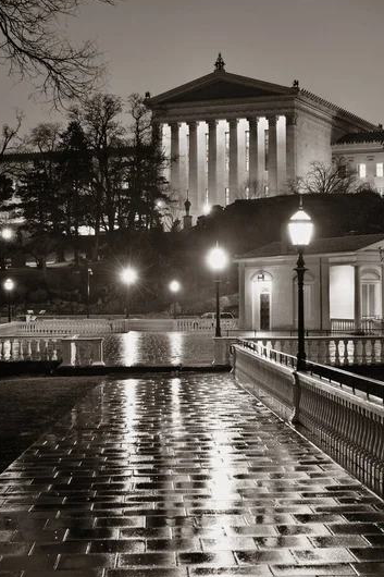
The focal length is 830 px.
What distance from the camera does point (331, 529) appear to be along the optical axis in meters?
7.07

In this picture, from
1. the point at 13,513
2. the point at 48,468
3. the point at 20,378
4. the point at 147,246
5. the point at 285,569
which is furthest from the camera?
the point at 147,246

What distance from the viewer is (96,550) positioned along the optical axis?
21.5 ft

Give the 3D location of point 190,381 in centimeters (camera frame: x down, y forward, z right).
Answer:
(236, 2104, -3)

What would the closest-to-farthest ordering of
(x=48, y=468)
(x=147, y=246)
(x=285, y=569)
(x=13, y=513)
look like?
1. (x=285, y=569)
2. (x=13, y=513)
3. (x=48, y=468)
4. (x=147, y=246)

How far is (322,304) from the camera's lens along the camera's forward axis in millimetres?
41908

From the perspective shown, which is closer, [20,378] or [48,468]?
[48,468]

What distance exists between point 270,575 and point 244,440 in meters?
5.89

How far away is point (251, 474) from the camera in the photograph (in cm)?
945

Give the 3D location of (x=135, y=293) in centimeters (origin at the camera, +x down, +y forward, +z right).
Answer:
(40, 6806, -464)

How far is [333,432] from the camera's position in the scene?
11196mm

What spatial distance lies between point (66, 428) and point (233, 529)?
635cm

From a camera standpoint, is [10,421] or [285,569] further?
[10,421]

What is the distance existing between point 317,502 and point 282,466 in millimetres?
1813

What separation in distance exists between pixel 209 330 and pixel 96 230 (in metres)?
31.5

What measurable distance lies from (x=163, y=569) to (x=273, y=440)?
591 cm

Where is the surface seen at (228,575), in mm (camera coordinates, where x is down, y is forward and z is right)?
(2032, 5898, 262)

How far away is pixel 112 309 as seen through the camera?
65220mm

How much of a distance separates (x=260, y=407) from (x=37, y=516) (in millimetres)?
8201

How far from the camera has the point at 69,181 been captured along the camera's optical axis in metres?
78.0

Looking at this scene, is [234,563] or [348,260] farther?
[348,260]

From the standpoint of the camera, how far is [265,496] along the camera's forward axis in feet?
27.3

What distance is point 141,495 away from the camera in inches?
333
